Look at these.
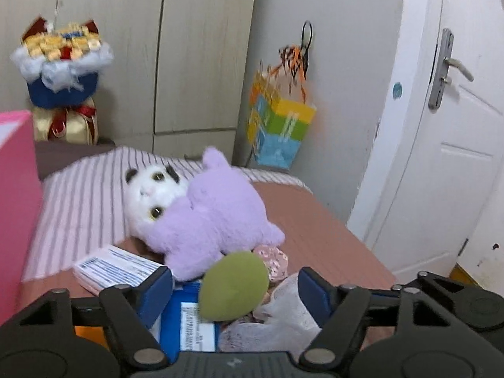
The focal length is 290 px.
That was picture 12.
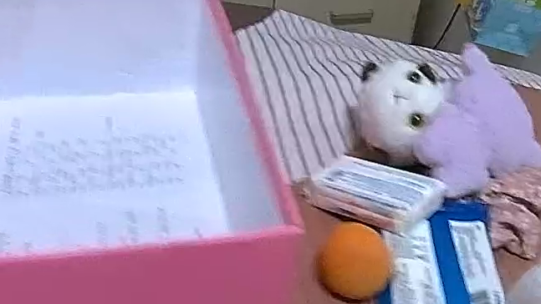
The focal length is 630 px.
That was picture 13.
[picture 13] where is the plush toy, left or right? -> right
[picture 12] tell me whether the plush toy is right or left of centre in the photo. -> left
